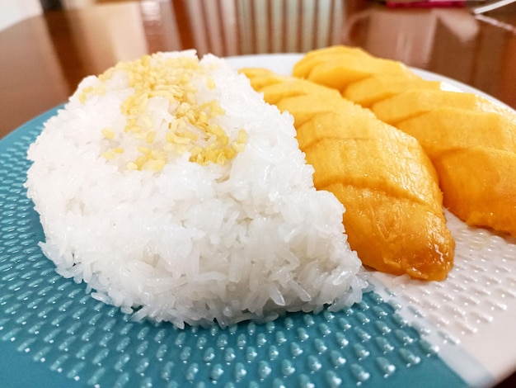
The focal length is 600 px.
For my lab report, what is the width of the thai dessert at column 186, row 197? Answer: ~10.2 centimeters
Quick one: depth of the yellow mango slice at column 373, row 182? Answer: ~18.0 centimeters
